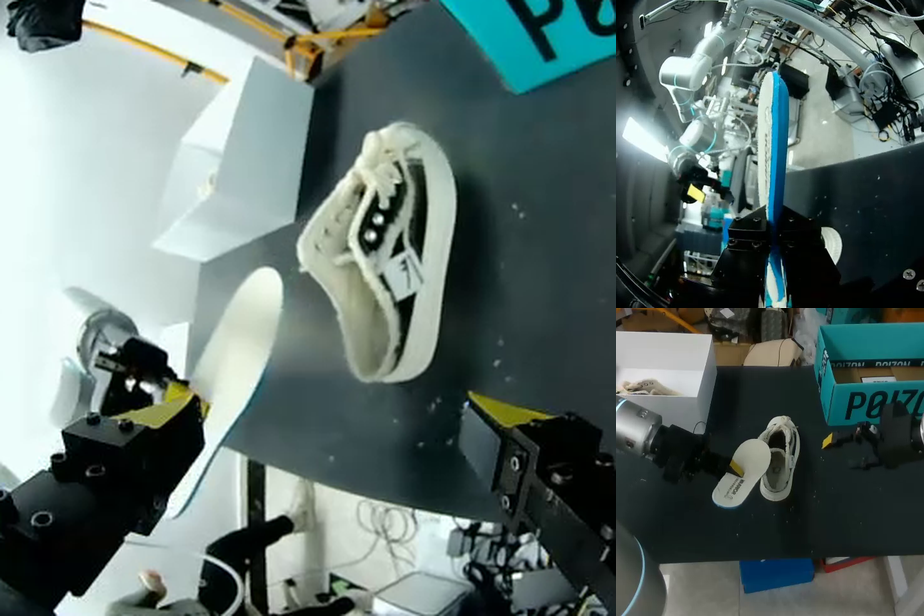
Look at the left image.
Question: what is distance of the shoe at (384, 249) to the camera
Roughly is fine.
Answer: 28 centimeters

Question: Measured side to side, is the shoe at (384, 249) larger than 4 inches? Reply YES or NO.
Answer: YES

